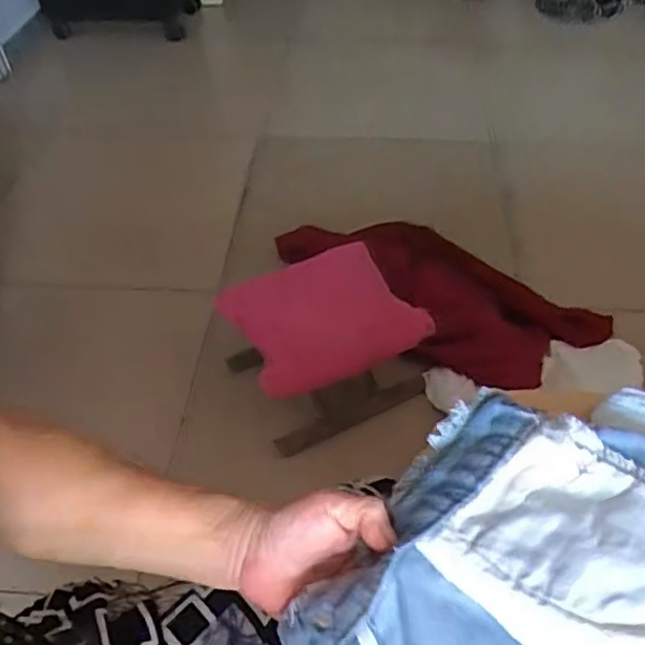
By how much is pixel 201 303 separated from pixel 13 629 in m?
0.933

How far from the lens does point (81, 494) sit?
0.357m

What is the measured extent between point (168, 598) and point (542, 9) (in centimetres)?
254.3

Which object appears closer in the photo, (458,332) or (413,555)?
(413,555)

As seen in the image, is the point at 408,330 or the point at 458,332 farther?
the point at 458,332

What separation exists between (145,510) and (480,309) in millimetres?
868

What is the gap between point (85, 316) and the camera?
1367mm

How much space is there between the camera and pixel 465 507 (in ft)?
1.133

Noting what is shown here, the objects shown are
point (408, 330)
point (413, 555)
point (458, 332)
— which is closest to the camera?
point (413, 555)

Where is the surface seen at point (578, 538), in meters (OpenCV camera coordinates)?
(0.136, 0.115, 0.338)

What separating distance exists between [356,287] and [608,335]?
515mm

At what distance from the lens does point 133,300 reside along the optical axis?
130.8 centimetres

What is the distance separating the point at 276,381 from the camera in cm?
97.9

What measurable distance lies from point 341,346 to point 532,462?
614 millimetres

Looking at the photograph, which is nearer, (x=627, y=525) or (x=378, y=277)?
(x=627, y=525)

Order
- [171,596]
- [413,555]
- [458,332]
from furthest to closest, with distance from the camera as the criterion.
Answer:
[458,332] → [171,596] → [413,555]

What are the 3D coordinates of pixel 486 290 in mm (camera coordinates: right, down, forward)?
(300, -58, 1159)

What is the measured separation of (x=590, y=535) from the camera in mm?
340

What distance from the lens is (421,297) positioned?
111.4 cm

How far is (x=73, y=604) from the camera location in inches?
16.86

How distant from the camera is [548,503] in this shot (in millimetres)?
356

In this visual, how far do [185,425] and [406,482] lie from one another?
0.809 m

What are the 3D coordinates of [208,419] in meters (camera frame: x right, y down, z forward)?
(-0.204, 0.174, 1.136)
